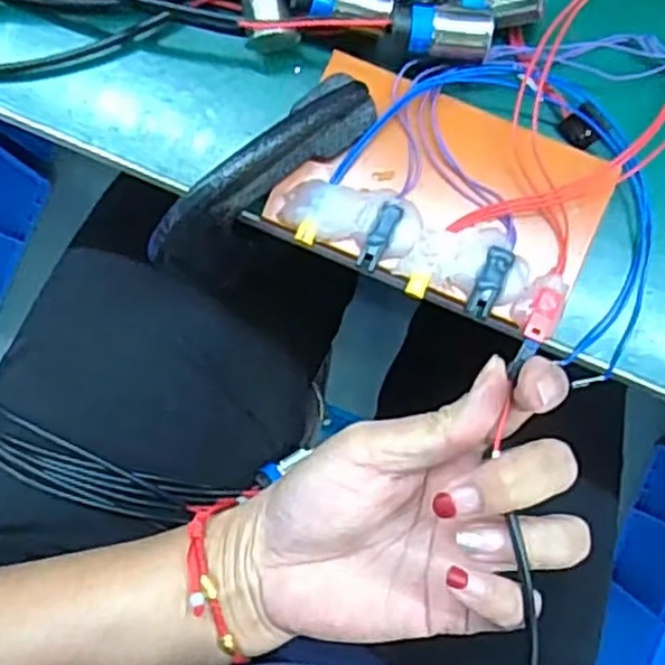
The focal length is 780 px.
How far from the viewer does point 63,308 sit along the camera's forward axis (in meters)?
0.434

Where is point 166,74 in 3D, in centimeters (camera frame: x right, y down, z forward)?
(-6.6, -10.2, 30.8)

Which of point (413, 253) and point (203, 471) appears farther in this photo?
point (203, 471)

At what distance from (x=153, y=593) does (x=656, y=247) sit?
0.769 feet

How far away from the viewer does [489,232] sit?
28.7 centimetres

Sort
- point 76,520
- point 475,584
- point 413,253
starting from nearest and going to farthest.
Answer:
1. point 475,584
2. point 413,253
3. point 76,520

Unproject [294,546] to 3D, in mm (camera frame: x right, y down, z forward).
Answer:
(-14, 81, 292)

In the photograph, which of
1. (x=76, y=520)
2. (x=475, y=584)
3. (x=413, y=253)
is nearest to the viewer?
(x=475, y=584)

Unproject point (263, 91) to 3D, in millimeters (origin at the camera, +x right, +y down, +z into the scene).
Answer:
(-27, -95, 307)

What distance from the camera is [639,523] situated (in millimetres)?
950

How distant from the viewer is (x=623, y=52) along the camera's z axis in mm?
301

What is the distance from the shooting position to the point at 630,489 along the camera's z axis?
1.012 m

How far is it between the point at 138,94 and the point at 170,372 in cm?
16.7

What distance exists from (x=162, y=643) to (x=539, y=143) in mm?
233

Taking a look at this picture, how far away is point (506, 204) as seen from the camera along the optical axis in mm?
285

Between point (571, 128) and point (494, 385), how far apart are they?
0.344ft

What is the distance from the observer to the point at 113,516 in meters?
0.413

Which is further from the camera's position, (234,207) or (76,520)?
(76,520)

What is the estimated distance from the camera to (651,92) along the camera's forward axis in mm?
304

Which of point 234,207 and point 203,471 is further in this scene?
point 203,471

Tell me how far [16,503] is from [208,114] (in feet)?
0.768

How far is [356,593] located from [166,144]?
0.188 metres

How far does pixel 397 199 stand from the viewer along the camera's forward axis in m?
0.285
